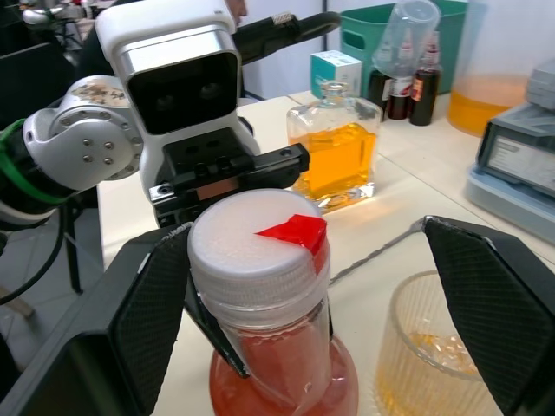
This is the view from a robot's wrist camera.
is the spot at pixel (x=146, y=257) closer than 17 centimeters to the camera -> Yes.
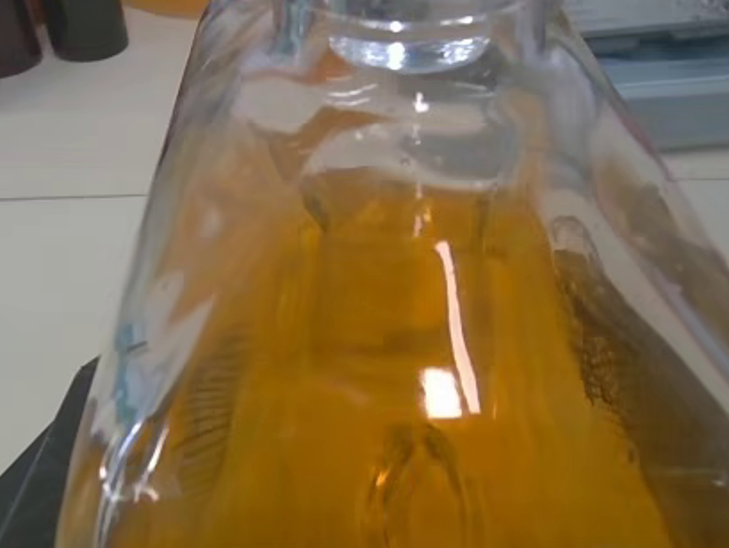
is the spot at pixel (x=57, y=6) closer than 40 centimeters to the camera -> Yes.
